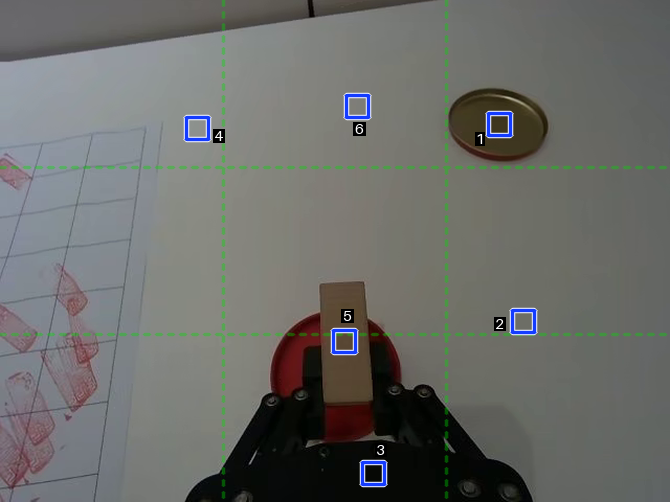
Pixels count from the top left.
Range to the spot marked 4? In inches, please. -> approximately 12.0 in
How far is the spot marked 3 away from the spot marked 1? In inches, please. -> approximately 10.2 in
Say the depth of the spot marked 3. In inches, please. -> approximately 4.4 in
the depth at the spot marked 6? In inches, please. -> approximately 12.2 in
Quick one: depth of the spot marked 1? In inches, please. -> approximately 11.5 in
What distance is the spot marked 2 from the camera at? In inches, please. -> approximately 8.9 in
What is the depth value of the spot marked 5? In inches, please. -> approximately 6.3 in
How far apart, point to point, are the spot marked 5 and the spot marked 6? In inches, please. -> approximately 8.2 in
